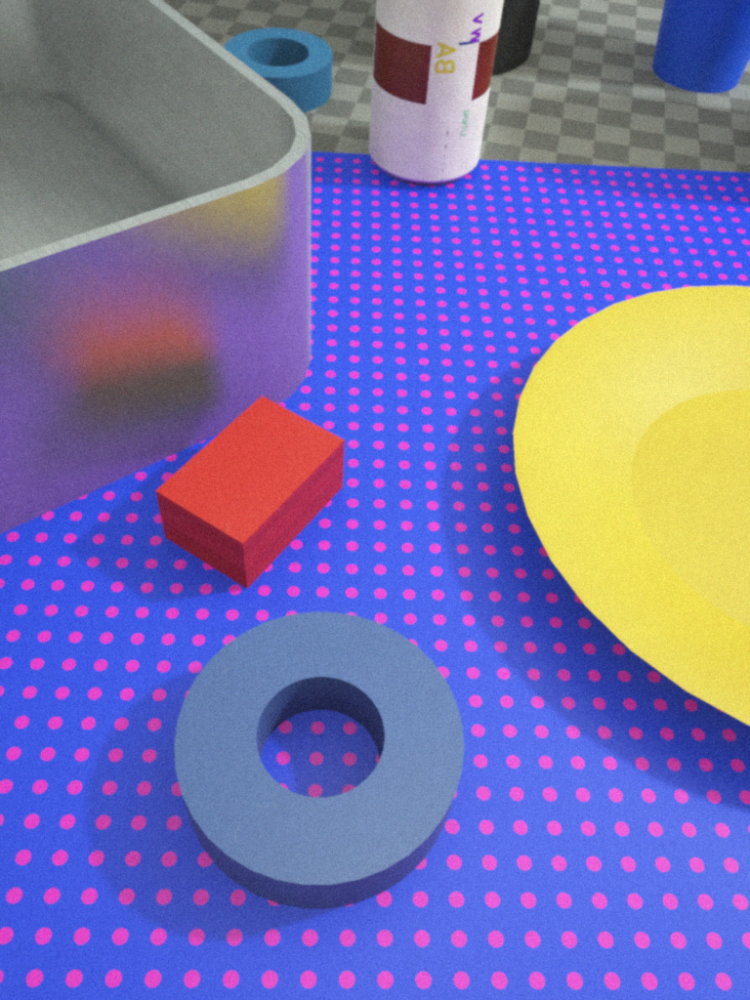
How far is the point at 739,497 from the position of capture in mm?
300

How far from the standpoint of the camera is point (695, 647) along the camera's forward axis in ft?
0.822

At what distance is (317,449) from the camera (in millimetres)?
278

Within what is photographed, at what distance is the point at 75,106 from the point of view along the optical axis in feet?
1.432

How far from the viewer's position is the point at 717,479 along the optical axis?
1.001 ft

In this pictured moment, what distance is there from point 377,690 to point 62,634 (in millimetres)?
95

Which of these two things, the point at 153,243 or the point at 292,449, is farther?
the point at 292,449

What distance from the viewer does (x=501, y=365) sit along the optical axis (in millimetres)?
342

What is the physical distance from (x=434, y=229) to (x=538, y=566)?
18.4 centimetres

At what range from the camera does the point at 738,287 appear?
1.146ft

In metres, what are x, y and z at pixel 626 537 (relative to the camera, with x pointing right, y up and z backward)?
(0.079, -0.012, -0.282)

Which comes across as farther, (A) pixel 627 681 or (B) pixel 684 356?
(B) pixel 684 356

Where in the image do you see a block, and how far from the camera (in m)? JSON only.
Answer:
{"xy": [252, 490], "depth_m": 0.266}

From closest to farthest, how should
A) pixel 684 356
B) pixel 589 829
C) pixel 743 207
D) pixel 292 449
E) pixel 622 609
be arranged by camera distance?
pixel 589 829 < pixel 622 609 < pixel 292 449 < pixel 684 356 < pixel 743 207

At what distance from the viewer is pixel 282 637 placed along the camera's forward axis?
0.239 metres

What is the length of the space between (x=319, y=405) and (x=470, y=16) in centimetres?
17.4

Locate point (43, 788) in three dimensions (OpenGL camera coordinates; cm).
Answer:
(-8.5, -7.4, -22.9)
